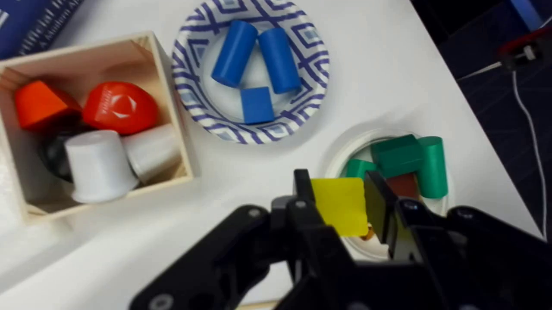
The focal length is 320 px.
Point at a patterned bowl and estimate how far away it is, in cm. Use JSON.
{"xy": [211, 101], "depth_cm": 33.3}
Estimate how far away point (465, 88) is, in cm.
127.1
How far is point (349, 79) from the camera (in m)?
0.36
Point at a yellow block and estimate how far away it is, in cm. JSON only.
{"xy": [338, 192], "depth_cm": 17.5}
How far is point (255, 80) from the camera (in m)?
0.34
